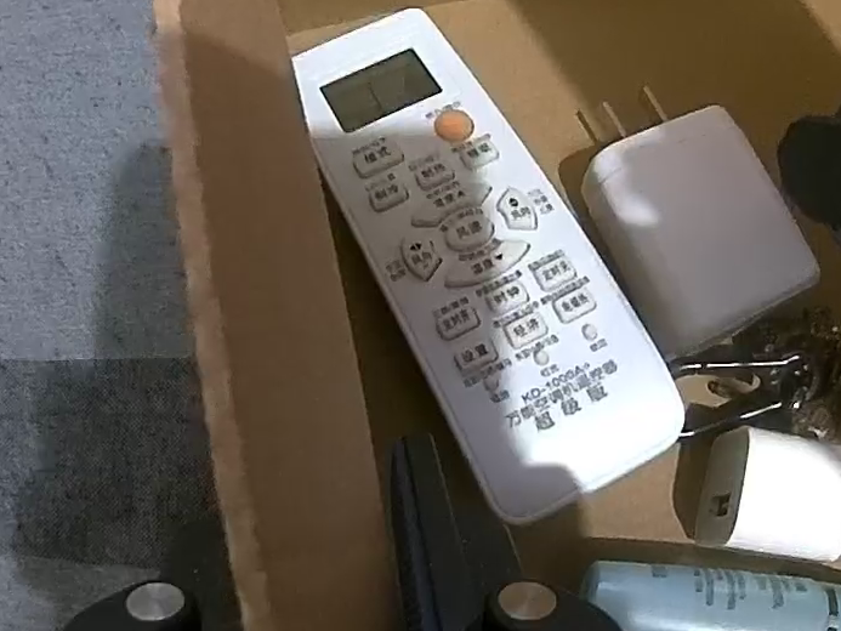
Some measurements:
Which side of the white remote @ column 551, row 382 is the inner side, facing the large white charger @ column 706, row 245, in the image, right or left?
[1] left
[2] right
[2]
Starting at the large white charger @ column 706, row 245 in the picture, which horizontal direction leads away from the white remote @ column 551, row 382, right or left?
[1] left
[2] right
[2]
